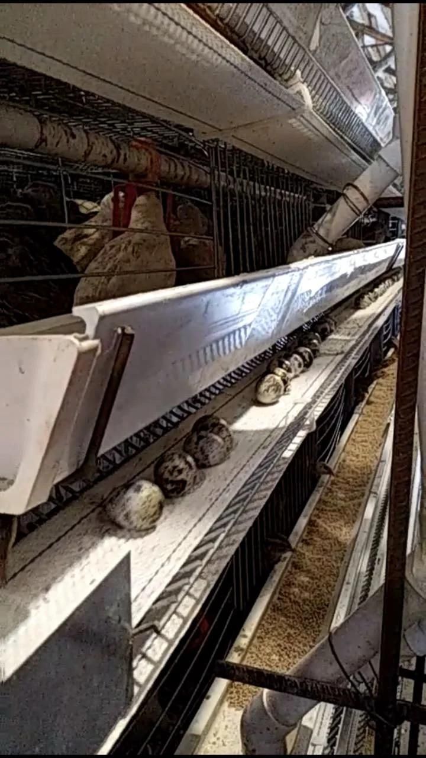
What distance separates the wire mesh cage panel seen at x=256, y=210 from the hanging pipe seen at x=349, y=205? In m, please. 0.24 m
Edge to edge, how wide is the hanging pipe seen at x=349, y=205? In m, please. 0.07 m
